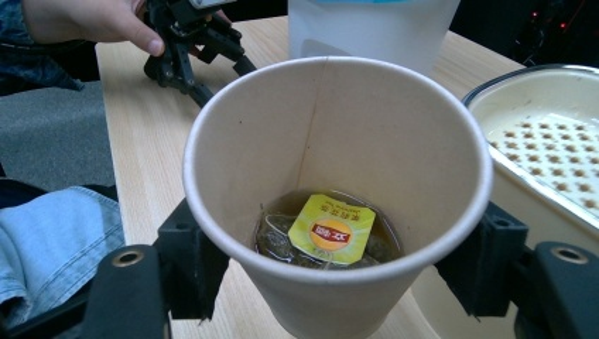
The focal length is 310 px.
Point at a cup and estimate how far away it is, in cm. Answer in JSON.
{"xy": [392, 31], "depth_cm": 28.4}
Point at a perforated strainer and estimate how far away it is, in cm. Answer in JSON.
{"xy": [533, 108], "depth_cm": 19.3}
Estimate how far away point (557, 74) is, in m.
0.187
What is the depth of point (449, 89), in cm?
42.3
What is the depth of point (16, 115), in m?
1.370
